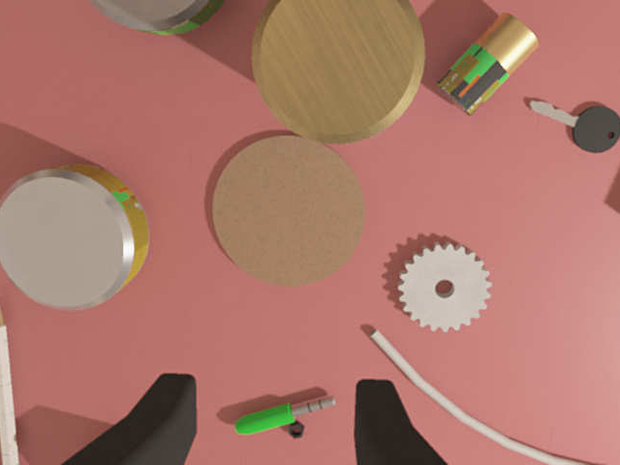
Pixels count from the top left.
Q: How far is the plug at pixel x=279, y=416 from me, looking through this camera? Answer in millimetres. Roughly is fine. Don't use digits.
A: Three hundred eighty-two millimetres
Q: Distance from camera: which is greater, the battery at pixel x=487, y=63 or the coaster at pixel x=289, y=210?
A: The coaster
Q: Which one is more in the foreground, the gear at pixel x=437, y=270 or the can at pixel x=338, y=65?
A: The can
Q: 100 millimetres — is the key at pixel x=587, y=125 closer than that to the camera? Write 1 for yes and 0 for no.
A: 0
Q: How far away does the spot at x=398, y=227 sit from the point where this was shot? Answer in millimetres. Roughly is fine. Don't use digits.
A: Three hundred sixty millimetres
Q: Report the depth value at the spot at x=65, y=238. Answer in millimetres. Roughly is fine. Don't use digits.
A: Three hundred forty-one millimetres
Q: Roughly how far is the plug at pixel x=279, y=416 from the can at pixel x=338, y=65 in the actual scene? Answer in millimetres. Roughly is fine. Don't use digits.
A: Two hundred forty-three millimetres
